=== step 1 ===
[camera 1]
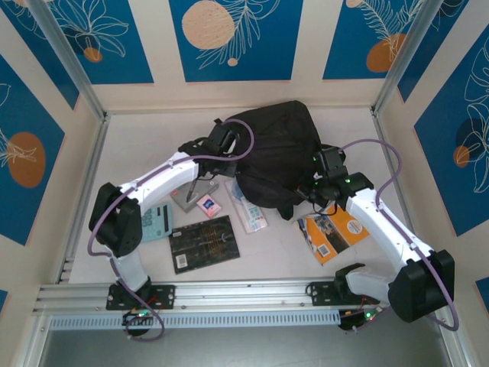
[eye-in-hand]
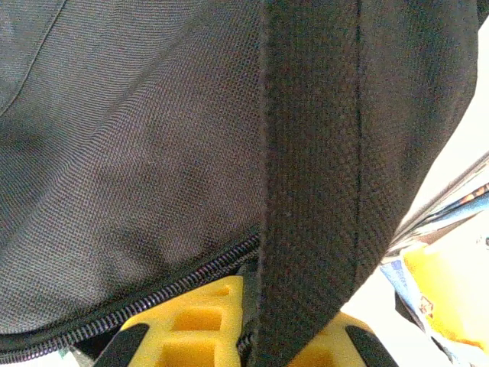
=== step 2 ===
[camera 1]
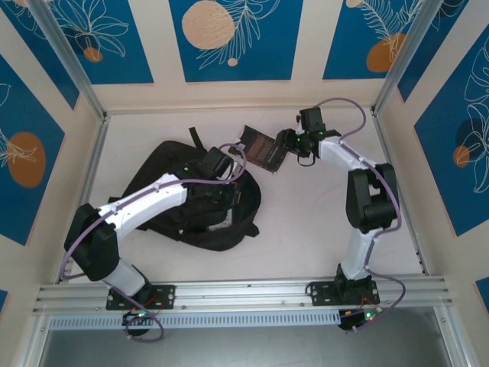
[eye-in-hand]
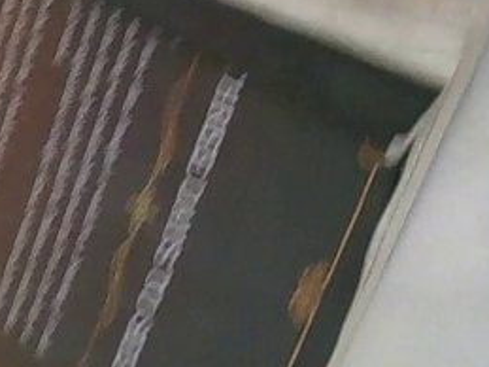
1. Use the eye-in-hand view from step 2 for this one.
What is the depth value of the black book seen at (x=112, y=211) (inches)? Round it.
Roughly 8 inches.
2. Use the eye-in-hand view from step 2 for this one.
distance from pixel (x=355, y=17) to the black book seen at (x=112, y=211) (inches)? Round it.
3 inches or so.
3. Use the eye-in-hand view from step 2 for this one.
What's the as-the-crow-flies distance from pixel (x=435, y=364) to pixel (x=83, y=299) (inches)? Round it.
Roughly 3 inches.
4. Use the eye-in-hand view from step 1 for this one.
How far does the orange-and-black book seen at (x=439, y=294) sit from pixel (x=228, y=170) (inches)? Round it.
Roughly 6 inches in a straight line.
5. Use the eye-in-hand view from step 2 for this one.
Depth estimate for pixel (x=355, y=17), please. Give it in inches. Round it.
The camera is 7 inches from pixel (x=355, y=17).
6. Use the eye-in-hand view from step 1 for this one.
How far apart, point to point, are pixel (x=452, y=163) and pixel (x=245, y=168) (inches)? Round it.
Roughly 5 inches.
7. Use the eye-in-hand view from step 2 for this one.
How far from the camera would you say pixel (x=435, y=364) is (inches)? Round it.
Depth: 7 inches.
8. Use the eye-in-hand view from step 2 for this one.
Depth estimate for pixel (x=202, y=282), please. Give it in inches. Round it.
Depth: 7 inches.
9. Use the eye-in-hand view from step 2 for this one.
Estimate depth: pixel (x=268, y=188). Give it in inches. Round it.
That's 7 inches.
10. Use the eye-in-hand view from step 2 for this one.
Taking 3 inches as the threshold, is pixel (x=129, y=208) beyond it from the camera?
yep
